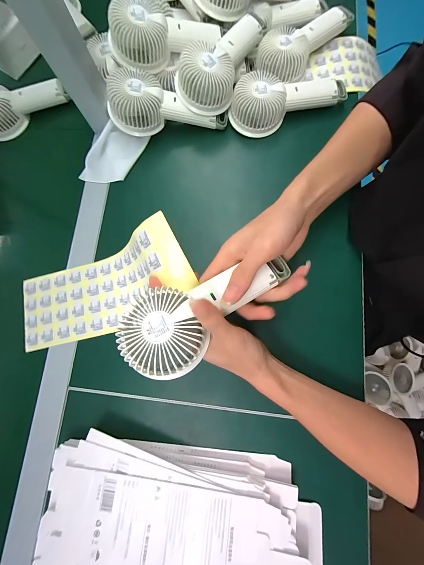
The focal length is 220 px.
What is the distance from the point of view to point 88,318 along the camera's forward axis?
0.329 meters

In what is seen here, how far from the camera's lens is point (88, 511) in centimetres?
25.2

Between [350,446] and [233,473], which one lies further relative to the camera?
[233,473]

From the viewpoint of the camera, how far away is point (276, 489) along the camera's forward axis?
0.262 metres

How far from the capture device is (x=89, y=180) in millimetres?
372

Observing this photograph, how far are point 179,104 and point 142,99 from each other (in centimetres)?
5.5

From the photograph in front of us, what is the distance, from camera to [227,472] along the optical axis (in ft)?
0.878

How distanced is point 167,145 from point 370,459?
1.626ft

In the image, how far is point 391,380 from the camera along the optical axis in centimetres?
67.1

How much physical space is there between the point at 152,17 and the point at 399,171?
0.389m

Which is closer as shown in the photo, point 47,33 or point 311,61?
point 47,33

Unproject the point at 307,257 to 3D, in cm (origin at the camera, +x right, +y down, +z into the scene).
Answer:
(14.4, -3.8, 33.6)

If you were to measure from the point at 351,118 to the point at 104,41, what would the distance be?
1.338 ft

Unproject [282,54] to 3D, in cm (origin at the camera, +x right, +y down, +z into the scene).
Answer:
(11.0, -35.4, 34.8)

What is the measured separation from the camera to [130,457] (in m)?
0.265

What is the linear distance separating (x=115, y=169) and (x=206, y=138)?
16.1 centimetres

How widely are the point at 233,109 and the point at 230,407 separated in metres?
0.448

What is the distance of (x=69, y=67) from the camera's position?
293 mm

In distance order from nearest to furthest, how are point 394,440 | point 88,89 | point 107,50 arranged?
point 394,440
point 88,89
point 107,50

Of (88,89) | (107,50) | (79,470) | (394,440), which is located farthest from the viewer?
(107,50)

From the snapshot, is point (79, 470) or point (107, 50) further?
point (107, 50)

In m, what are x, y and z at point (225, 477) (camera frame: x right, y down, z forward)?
(0.016, 0.229, 0.263)

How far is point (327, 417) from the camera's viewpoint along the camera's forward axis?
0.802ft
